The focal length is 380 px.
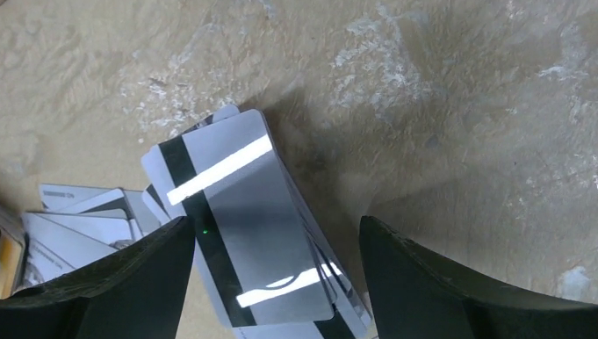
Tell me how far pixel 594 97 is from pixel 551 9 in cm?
3.1

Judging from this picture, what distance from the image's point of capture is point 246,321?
16.1 centimetres

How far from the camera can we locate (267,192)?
14.2cm

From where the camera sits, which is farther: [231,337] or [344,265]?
[231,337]

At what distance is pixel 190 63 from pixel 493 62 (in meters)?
0.117

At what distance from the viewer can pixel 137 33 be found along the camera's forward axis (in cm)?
16.6

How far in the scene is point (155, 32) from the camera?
16.3cm

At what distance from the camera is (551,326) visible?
0.151ft

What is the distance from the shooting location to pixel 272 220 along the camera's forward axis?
0.145m

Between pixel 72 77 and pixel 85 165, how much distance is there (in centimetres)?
4.6

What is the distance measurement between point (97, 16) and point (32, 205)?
127mm

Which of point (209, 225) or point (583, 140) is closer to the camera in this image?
point (583, 140)

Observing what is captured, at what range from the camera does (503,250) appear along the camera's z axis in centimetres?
14.2

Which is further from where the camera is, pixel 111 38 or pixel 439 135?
pixel 111 38

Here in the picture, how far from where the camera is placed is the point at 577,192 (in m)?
0.130

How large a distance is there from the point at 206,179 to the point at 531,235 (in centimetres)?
12.0

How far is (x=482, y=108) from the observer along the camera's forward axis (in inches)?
5.18

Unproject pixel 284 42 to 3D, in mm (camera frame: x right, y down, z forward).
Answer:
(-6, -49, 147)

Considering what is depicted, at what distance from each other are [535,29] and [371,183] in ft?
0.240

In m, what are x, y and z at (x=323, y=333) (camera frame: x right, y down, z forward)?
(0.010, 0.066, 0.156)

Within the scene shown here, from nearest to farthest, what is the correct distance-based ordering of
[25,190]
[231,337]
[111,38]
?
[111,38] → [231,337] → [25,190]

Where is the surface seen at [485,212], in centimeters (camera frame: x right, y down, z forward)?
(6.7, 1.6, 14.1)

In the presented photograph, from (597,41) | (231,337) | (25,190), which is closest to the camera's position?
(597,41)
